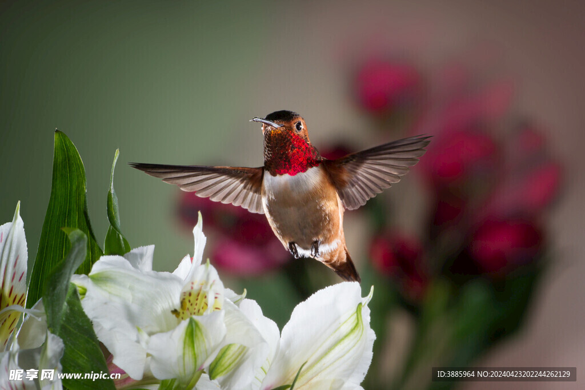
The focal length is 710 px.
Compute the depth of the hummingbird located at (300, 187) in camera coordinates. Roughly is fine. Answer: About 0.27 m.
